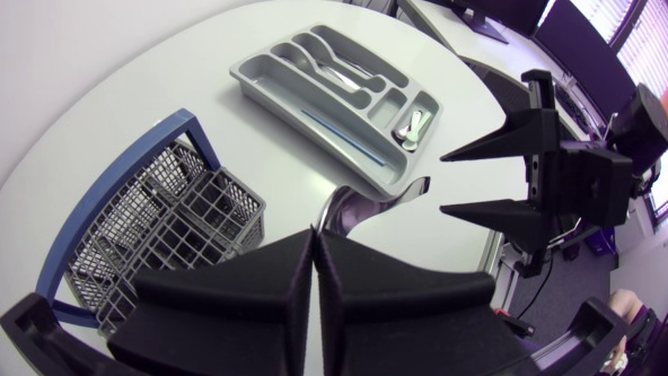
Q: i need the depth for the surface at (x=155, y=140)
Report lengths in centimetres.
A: about 14.2 cm
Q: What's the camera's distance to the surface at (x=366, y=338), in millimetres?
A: about 38 mm
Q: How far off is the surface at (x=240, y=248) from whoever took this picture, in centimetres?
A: about 21.7 cm
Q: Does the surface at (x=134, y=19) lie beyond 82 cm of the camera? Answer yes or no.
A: no
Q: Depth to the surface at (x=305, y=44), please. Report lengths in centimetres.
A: about 51.0 cm
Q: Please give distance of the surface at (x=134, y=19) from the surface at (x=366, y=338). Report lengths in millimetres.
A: about 716 mm
